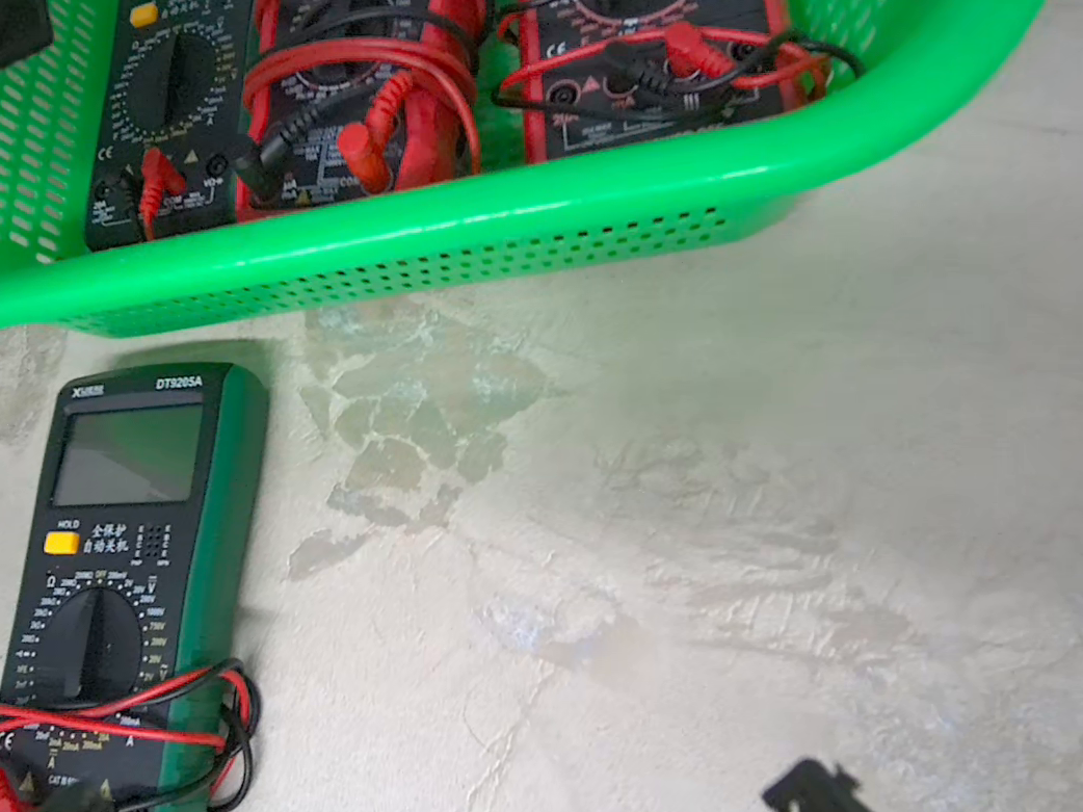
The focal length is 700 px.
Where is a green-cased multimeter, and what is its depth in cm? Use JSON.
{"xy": [160, 435], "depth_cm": 26.7}
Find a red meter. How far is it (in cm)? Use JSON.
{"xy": [374, 1], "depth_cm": 24.7}
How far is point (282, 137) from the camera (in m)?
0.225
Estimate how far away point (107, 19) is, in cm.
35.4
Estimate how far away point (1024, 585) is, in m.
0.197
